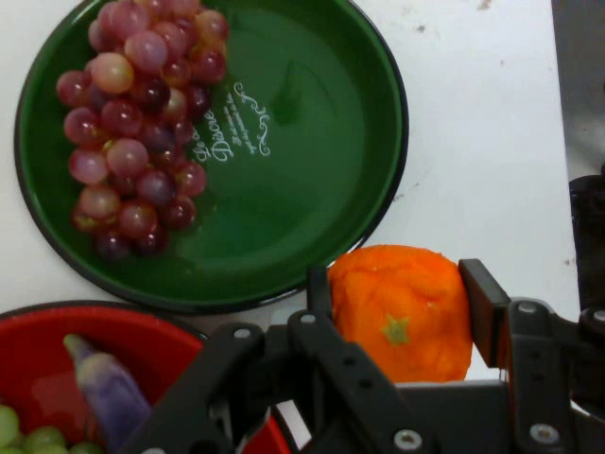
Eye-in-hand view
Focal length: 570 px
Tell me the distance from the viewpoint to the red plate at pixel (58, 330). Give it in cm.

29.4 centimeters

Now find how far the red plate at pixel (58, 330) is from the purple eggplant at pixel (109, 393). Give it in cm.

4.3 centimeters

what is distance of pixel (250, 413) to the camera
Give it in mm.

139 millimeters

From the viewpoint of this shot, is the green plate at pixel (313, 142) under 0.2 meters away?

No

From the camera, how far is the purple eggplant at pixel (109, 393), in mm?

282 millimeters

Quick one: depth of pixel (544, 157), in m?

0.353 meters

